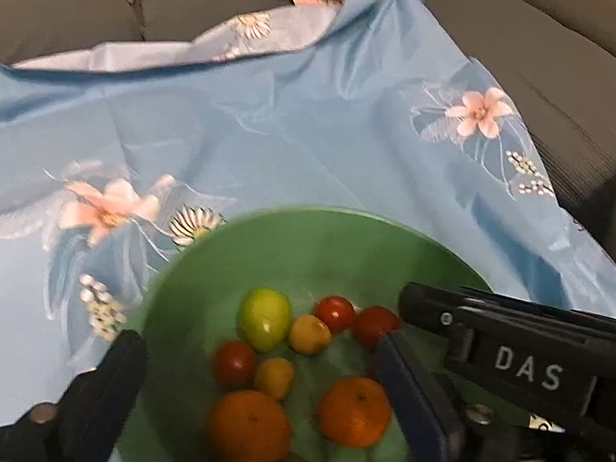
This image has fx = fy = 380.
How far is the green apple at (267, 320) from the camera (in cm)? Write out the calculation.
Physical size ≈ 3.5 cm
Edge pixels: (237, 320), (290, 320)
Apparent size = 290 − 237 = 53 px
Depth = focal length × physical size / apparent size = 380 × 3.5 / 53 = 25.1 cm
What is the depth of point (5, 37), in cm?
40.1
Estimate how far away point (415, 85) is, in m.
0.589
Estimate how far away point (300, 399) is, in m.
0.221
